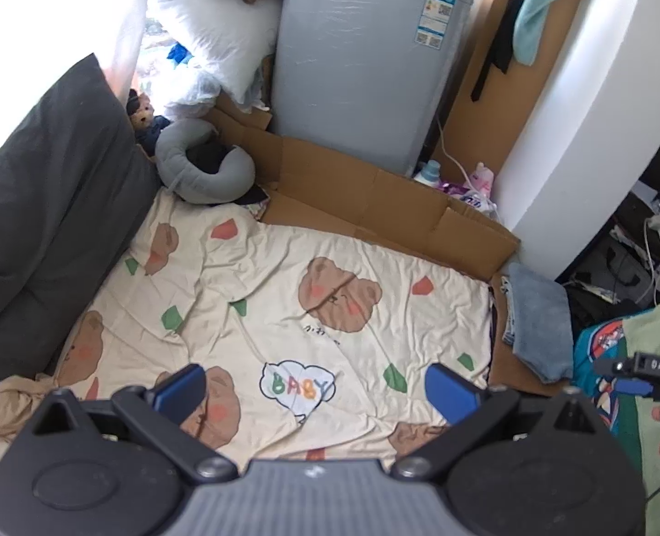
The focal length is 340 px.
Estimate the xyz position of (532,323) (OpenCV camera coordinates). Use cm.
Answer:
(52.2, 13.4, 74.0)

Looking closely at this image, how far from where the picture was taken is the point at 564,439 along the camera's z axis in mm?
57

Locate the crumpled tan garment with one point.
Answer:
(11, 406)

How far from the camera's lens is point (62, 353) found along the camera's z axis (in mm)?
601

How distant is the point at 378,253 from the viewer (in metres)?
0.990

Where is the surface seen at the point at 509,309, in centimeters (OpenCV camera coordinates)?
(47.1, 10.3, 78.2)

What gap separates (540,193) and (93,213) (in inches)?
44.10

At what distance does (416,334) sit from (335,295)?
236 mm

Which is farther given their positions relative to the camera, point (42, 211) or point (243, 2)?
point (243, 2)

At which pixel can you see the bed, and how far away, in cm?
(272, 276), 86.8 cm

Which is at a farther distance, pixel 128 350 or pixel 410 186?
pixel 410 186

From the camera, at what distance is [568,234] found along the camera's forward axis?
2.562 ft

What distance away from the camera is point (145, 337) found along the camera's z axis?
681mm

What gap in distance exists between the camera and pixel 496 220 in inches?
35.79

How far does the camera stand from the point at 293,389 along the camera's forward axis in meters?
0.687

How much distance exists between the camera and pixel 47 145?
0.481 meters

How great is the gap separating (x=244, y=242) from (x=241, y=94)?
1.380 feet

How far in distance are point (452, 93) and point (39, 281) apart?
126.3 centimetres

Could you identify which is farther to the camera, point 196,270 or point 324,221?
point 324,221
